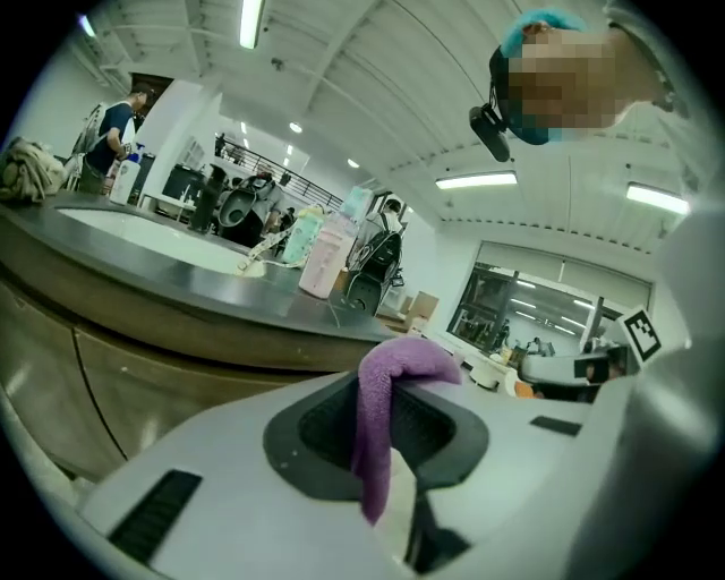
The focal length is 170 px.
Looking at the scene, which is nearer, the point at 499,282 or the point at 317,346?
the point at 317,346

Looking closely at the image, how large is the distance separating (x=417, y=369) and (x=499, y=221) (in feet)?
13.350

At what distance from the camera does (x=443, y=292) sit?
3587 millimetres

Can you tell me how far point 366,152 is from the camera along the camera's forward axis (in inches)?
100.81

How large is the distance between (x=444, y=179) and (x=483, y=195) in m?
0.912

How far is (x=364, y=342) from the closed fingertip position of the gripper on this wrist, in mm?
102

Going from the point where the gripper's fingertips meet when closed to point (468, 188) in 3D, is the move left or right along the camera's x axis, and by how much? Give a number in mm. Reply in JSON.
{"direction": "right", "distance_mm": 1755}

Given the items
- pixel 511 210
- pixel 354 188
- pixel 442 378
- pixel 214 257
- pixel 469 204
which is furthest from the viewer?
pixel 469 204

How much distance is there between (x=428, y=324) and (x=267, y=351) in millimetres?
3861

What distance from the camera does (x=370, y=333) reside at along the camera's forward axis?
207mm

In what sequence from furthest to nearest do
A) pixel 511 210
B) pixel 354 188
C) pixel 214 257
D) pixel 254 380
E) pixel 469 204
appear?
pixel 469 204
pixel 511 210
pixel 214 257
pixel 354 188
pixel 254 380

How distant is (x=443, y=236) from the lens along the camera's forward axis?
387.3 centimetres

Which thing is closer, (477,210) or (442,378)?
(442,378)

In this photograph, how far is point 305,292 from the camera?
0.853 feet

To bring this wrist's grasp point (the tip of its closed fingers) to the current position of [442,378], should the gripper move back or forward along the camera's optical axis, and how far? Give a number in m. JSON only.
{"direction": "back", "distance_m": 0.022}

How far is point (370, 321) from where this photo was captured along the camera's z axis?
0.266 metres

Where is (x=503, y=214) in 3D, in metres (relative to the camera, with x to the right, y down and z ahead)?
(2.578, -1.392, 2.523)

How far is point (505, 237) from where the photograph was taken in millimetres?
2785

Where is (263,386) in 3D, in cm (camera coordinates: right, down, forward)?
(-11.2, 10.8, 15.9)

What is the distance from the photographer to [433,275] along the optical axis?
3845 millimetres

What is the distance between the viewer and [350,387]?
8.5 centimetres

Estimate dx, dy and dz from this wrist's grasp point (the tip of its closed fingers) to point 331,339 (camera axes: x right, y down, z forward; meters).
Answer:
(-0.045, 0.002, 0.073)

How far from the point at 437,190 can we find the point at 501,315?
106.61 inches

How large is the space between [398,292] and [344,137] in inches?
139.25

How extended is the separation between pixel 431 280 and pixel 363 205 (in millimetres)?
3923

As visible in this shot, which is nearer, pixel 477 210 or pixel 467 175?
pixel 467 175

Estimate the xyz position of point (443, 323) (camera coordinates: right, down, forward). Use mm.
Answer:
(1670, 722, 3409)
